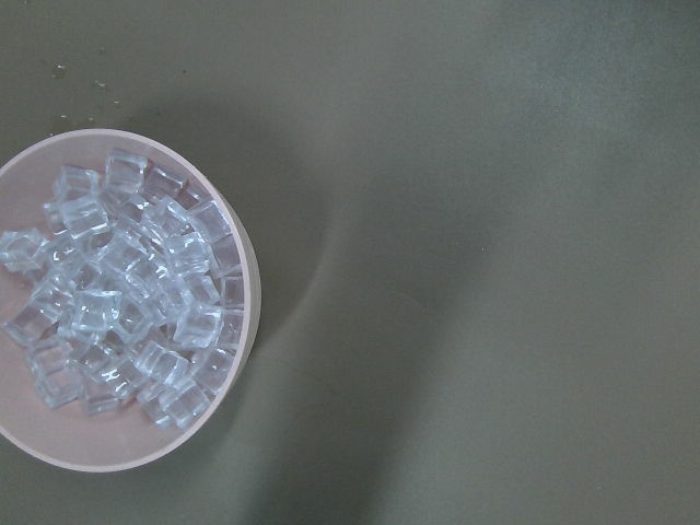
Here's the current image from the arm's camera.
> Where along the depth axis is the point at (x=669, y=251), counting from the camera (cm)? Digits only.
32.5
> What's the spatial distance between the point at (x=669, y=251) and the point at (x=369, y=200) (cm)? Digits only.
19.9
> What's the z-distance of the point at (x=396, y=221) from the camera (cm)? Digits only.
35.7
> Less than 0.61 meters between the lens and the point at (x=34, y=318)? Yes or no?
Yes.
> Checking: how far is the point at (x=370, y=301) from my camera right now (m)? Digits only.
0.359
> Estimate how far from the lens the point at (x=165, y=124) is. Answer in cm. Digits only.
39.3
